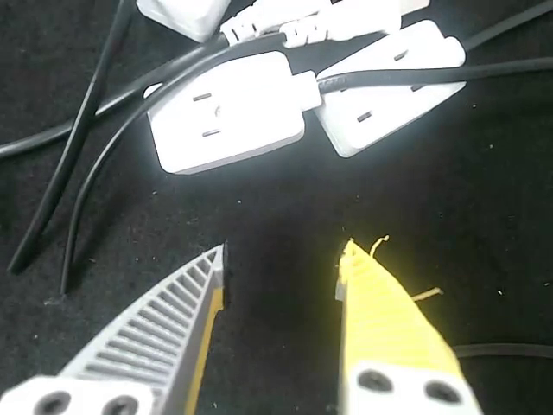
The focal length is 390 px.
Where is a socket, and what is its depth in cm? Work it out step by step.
Location: (229, 113)
Edge pixels: (152, 133), (311, 88)
Size in pixels = √((311 − 152)² + (133 − 88)²) = 165 px
Physical size ≈ 5.5 cm
Depth = focal length × physical size ÷ size in pixels = 390 × 5.5 ÷ 165 = 13.0 cm
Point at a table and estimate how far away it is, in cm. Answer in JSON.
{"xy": [484, 260], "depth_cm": 15.5}
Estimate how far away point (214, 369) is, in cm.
14.9
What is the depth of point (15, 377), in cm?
14.7
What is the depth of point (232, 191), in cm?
15.3
